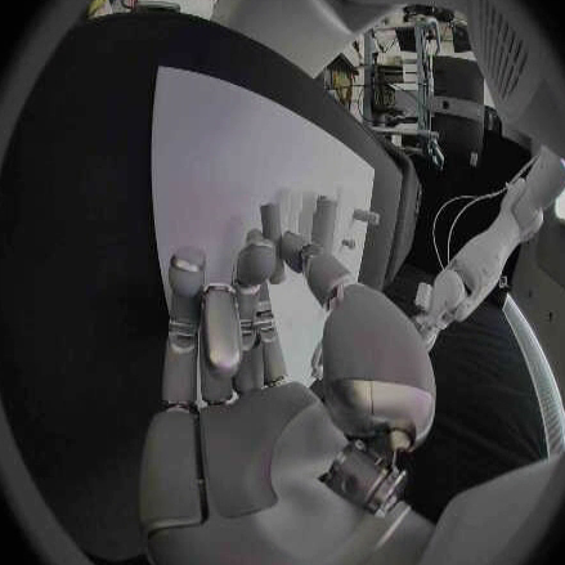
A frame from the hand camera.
1. Distance, the board near (x=229, y=144) to the point at (x=300, y=113) (cm)?
about 8.8 centimetres
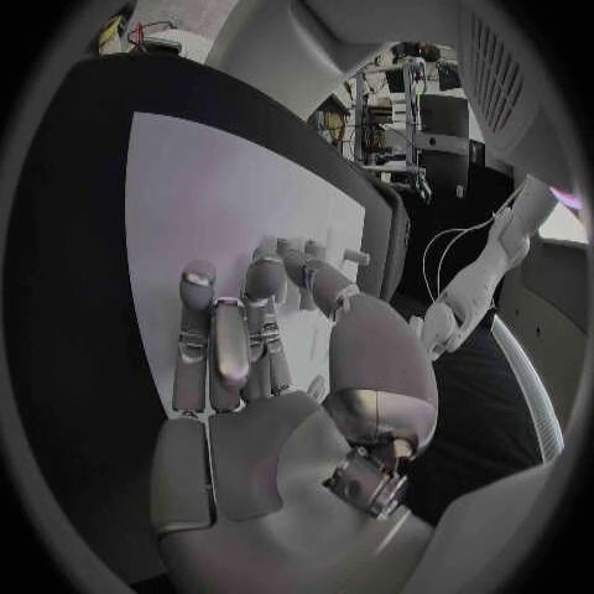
2. Distance, the point at (x=269, y=233) to the board near (x=187, y=199) (cm)?
about 7.7 centimetres
